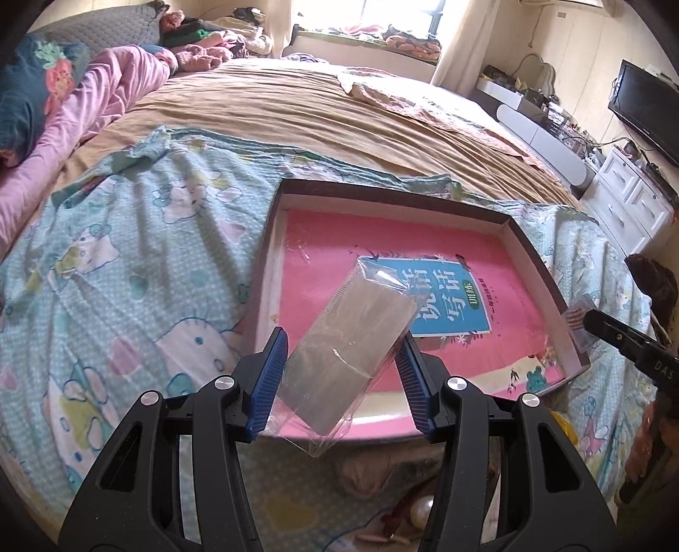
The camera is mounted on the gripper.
> Which one is less deep in the scene, the wide bed at pixel [296, 111] or the cartoon-cat sheet at pixel [127, 263]?
A. the cartoon-cat sheet
B. the wide bed
A.
> Tell me the distance from the camera to pixel [174, 207].
A. 791 millimeters
B. 537 millimeters
C. 247 millimeters
D. 364 millimeters
C.
> Please report the distance between the lens and pixel [446, 332].
A. 1137 millimeters
B. 360 millimeters
C. 202 millimeters
D. 639 millimeters
C.
> Would you say pixel [422, 60] sits under 1000 millimeters away from the camera?
A. No
B. Yes
A.
